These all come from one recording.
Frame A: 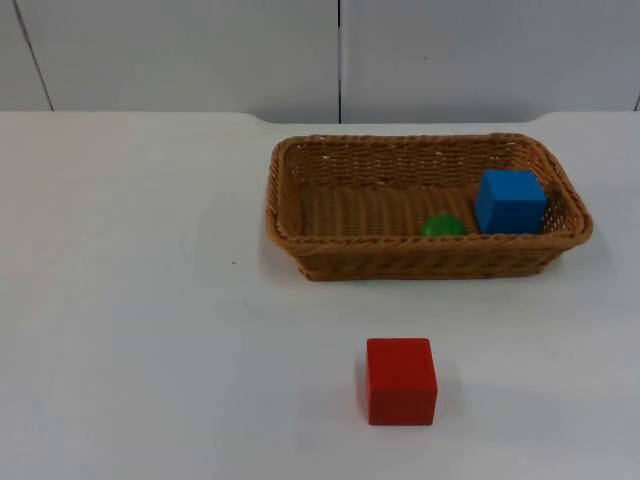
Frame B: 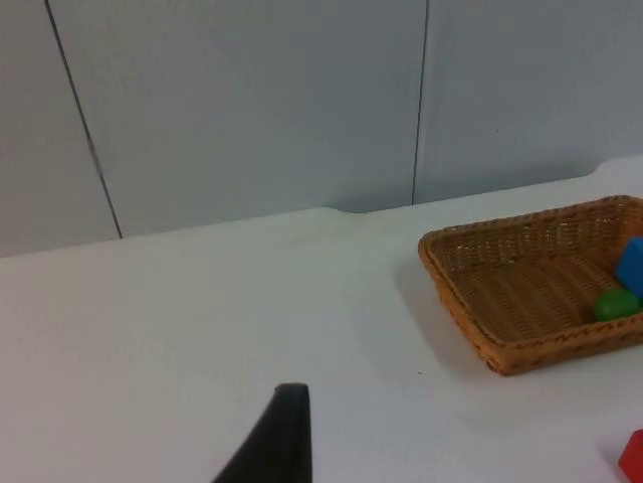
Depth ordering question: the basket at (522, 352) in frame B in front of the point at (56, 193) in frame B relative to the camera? yes
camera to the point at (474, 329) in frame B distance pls 22.8 in
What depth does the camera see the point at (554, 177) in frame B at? 36.1 in
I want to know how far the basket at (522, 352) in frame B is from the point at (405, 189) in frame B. 14.3 in
